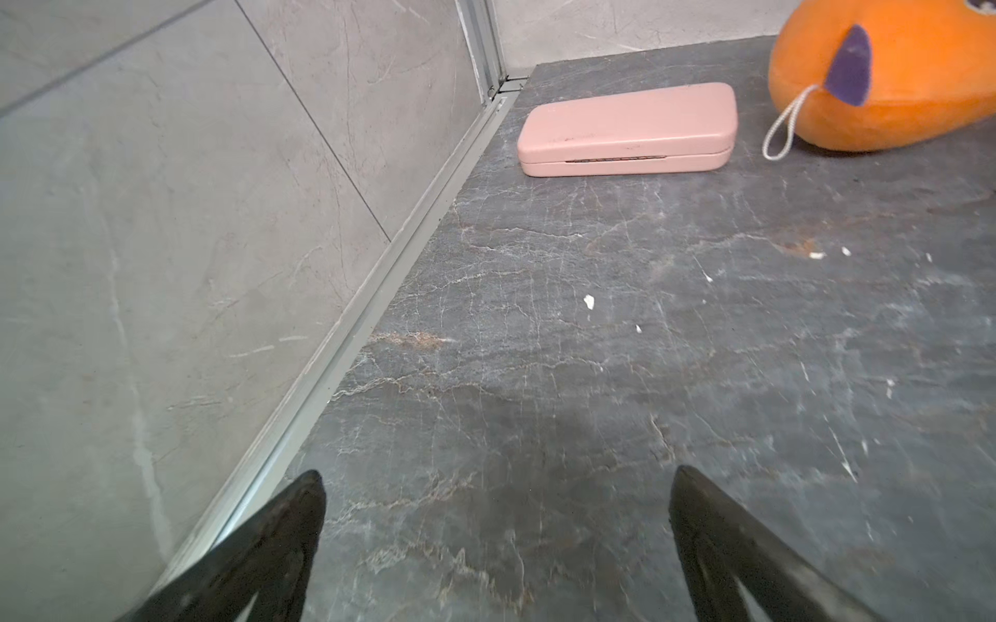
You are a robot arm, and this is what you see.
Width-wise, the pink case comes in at 68 mm.
